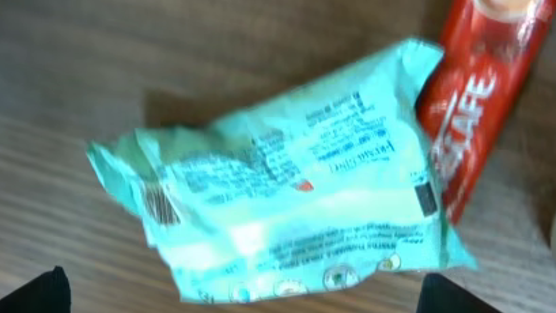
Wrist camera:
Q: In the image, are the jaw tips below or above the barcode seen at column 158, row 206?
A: Below.
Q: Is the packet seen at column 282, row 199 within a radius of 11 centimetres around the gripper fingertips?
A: Yes.
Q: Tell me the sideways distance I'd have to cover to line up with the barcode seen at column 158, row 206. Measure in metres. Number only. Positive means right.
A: -0.029
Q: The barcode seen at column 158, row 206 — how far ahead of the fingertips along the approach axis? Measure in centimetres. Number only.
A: 5.2
